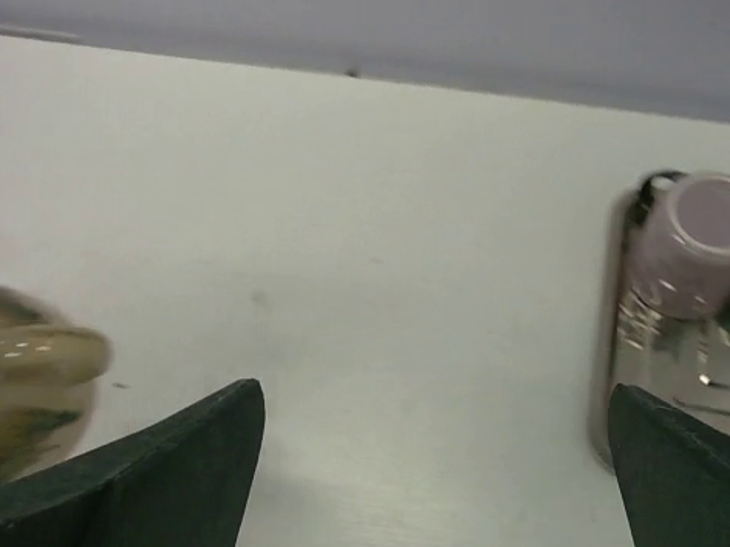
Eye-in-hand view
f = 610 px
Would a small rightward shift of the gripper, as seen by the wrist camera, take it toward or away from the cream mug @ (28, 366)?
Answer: away from
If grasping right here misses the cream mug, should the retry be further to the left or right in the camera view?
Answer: left
